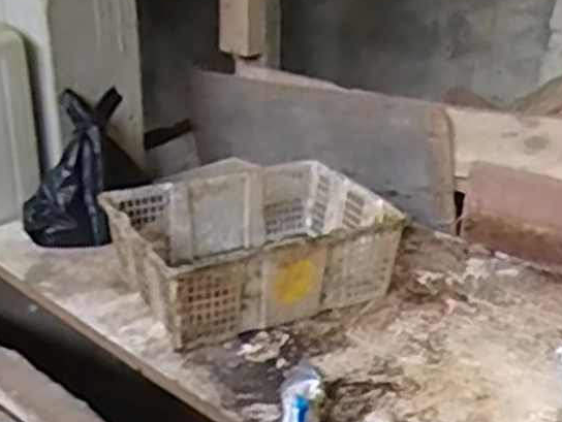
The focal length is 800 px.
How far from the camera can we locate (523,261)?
163.2 cm

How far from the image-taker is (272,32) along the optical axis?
211.4 centimetres

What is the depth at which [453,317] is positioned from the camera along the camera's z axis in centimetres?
141.9

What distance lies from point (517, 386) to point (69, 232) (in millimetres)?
908

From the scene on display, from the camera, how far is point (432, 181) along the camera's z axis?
1768mm

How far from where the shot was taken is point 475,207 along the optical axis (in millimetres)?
1716

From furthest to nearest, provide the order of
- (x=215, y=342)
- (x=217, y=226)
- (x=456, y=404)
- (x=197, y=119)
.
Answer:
(x=197, y=119), (x=217, y=226), (x=215, y=342), (x=456, y=404)

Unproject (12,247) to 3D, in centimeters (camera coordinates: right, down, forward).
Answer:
(-53.2, 7.2, 161.3)

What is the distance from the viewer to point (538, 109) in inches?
62.44

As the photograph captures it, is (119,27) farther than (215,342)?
Yes

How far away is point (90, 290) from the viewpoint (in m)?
1.474

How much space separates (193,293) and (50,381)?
0.270 meters

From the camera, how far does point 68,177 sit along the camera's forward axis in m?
1.614

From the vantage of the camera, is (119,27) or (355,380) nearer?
(355,380)

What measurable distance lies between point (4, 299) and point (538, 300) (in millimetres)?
1027

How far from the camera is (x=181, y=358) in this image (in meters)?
1.296

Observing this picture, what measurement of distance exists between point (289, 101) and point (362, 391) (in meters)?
0.987

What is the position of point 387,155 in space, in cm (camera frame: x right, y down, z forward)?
(24.7, -12.8, 184.5)

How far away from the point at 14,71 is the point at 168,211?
0.453 metres

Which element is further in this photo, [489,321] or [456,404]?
[489,321]

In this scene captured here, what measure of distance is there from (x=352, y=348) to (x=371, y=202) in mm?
313

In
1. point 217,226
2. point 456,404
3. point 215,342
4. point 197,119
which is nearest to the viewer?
point 456,404

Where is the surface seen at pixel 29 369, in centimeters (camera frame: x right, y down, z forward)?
(-41.0, 26.0, 131.8)
